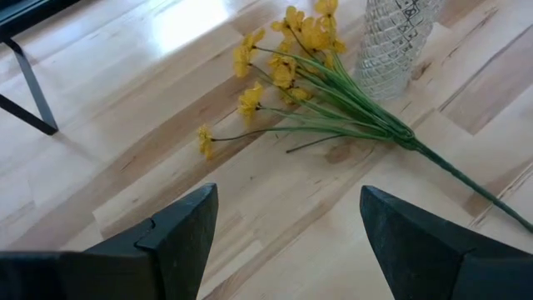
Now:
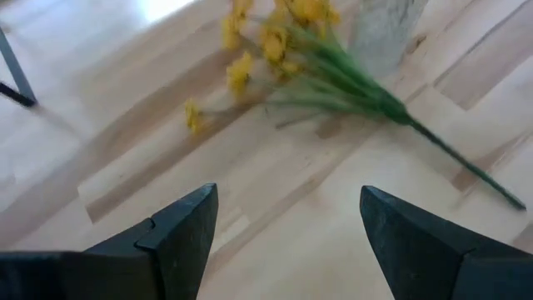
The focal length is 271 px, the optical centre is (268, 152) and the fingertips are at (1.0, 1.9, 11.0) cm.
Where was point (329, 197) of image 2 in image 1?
[339, 221]
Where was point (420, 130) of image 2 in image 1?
[429, 155]
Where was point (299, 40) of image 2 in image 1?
[307, 69]
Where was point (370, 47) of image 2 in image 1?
[376, 74]
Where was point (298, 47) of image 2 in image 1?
[306, 75]
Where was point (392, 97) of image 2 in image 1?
[399, 122]
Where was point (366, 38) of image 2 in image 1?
[371, 66]
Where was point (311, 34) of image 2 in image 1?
[318, 63]
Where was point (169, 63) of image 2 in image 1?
[183, 92]
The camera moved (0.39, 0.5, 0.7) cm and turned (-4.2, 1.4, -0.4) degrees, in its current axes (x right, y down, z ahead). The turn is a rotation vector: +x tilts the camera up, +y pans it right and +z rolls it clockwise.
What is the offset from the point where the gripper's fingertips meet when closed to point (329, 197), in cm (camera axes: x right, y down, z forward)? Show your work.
In image 1: (339, 221)
Lens distortion: small
Without the rotation = (339, 221) rotated by (4.2, -1.4, 0.4) degrees = (331, 200)
Parallax in y = 200 − 197 = 3 px, too small to triangulate
Estimated depth ≈ 22.7 cm
Right of the camera = (x − centre x) × depth ÷ focal length = (329 − 268) × 22.7 ÷ 271 = 5.1 cm
Down from the camera = (y − centre y) × depth ÷ focal length = (197 − 152) × 22.7 ÷ 271 = 3.8 cm
Offset = (right, down, depth) − fingertips = (5.1, 3.8, 22.7) − (1.0, 1.9, 11.0) = (4.1, 1.9, 11.7) cm
Between the fingers? no
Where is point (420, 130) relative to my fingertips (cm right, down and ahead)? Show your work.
In image 1: (429, 155)
Lens distortion: small
Without the rotation = (429, 155) rotated by (4.2, -1.4, 0.4) degrees = (420, 136)
Parallax in y = 136 − 130 = 6 px, too small to triangulate
Estimated depth ≈ 23.6 cm
Right of the camera ≈ 13.4 cm
Down from the camera ≈ -2.0 cm
Offset = (right, down, depth) − fingertips = (13.4, -2.0, 23.6) − (1.0, 1.9, 11.0) = (12.4, -3.9, 12.6) cm
Between the fingers? no
